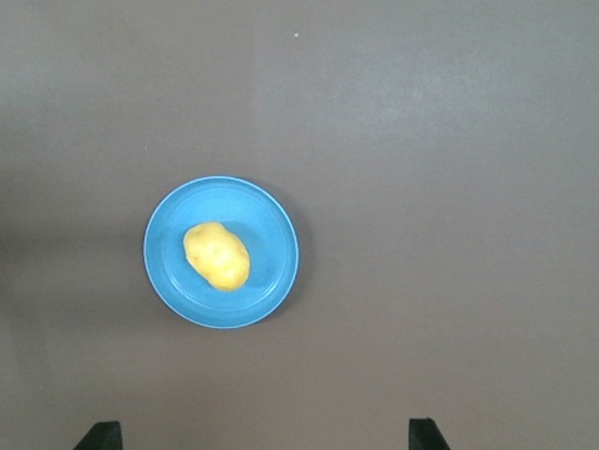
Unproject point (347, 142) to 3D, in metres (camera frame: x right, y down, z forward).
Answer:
(0.059, -0.101, 0.608)

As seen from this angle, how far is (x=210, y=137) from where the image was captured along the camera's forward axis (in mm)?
614

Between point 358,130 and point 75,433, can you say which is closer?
point 358,130

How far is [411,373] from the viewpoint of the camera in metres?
0.648

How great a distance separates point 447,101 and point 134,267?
450 millimetres

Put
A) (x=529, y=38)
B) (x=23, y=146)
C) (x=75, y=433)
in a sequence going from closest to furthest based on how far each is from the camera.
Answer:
(x=529, y=38) → (x=23, y=146) → (x=75, y=433)

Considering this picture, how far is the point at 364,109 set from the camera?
0.602 meters

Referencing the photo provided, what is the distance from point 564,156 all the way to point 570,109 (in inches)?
2.18

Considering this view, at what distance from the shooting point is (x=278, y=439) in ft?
2.200

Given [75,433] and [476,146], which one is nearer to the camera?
[476,146]

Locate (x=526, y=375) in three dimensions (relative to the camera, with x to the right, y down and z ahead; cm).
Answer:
(30.6, 20.2, 64.2)

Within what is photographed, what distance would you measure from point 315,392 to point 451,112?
406mm

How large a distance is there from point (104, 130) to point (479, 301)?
1.733 ft

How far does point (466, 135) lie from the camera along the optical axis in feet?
1.971

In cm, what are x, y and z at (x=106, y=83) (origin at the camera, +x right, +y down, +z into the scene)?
(-24.0, -17.5, 61.0)

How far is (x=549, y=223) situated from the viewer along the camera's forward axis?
612mm

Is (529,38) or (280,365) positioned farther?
(280,365)

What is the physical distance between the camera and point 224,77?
60.3 cm

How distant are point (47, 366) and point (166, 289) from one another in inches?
8.57

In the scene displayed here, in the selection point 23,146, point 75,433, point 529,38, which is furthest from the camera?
point 75,433

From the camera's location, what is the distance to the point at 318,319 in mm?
643

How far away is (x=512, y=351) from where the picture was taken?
2.094 ft

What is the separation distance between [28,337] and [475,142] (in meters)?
0.649
